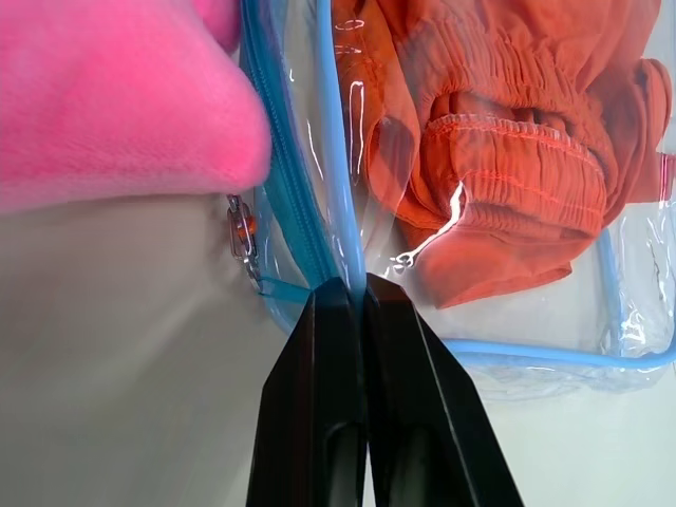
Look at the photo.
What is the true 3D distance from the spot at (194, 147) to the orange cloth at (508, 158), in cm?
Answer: Approx. 9.2 cm
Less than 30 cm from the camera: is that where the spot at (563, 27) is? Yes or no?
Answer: Yes
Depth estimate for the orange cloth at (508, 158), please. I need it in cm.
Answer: Approx. 12.6 cm
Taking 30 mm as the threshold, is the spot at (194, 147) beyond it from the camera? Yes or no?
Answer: Yes
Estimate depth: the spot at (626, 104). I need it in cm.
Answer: Approx. 15.8 cm
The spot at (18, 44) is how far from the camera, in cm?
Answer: Approx. 6.3 cm
